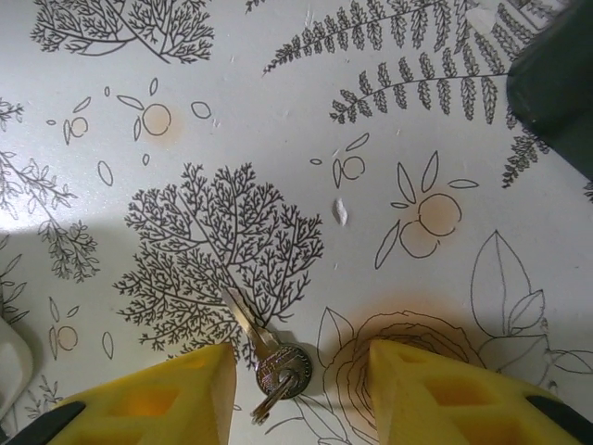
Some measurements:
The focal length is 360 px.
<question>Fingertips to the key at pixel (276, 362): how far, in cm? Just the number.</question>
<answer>0.9</answer>
